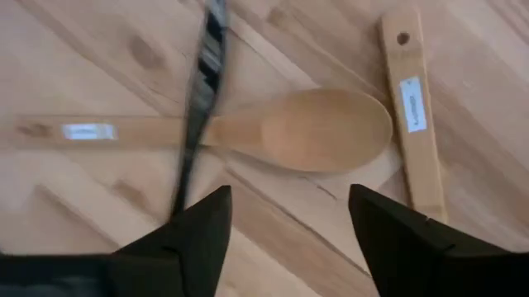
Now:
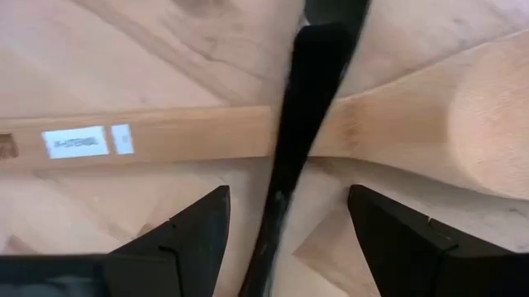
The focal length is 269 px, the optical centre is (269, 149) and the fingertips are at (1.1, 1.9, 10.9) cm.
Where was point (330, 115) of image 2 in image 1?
[208, 124]
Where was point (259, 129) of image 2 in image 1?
[177, 130]
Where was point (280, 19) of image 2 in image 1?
[188, 75]
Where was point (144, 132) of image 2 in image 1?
[120, 127]
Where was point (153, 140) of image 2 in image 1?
[125, 132]
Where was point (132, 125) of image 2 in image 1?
[114, 124]
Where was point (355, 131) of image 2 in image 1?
[221, 134]
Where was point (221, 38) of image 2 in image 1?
[160, 82]
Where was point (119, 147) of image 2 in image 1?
[107, 135]
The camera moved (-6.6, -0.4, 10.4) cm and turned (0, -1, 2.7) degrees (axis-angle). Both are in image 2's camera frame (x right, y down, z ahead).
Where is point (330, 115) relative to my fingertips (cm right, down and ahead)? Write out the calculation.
In image 1: (208, 124)
Lens distortion: small
Without the rotation = (208, 124) rotated by (0, 1, -2.7) degrees = (212, 127)
Parallax in x = 212 - 330 = -118 px
Pixels from centre = 212 - 269 = -57 px
Depth = (focal length * move right - pixels from centre * move ahead) / parallax = (269 * (-6.6) - (-57) * 10.4) / (-118) = (-1775.4 - (-592.8)) / (-118) = -1182.6 / (-118) = 10.0 cm
Right of the camera = (x - centre x) * depth / focal length = (330 - 269) * 10.0 / 269 = 2.3 cm
Down from the camera = (y - centre y) * depth / focal length = (115 - 149) * 10.0 / 269 = -1.3 cm
Offset = (right, down, depth) - fingertips = (2.3, -1.3, 10.0) - (1.1, 1.9, 10.9) = (1.2, -3.2, -0.9) cm
Would closing now pinch that exact spot? no
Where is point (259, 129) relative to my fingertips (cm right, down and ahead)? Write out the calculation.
In image 1: (177, 130)
Lens distortion: small
Without the rotation = (177, 130) rotated by (0, 1, -2.7) degrees = (181, 134)
Parallax in x = 181 - 259 = -78 px
Pixels from centre = 181 - 269 = -88 px
Depth = (focal length * move right - pixels from centre * move ahead) / parallax = (269 * (-6.6) - (-88) * 10.4) / (-78) = (-1775.4 - (-915.2)) / (-78) = -860.2 / (-78) = 11.0 cm
Right of the camera = (x - centre x) * depth / focal length = (259 - 269) * 11.0 / 269 = -0.4 cm
Down from the camera = (y - centre y) * depth / focal length = (129 - 149) * 11.0 / 269 = -0.8 cm
Offset = (right, down, depth) - fingertips = (-0.4, -0.8, 11.0) - (1.1, 1.9, 10.9) = (-1.5, -2.7, 0.1) cm
Would closing now pinch that exact spot? no
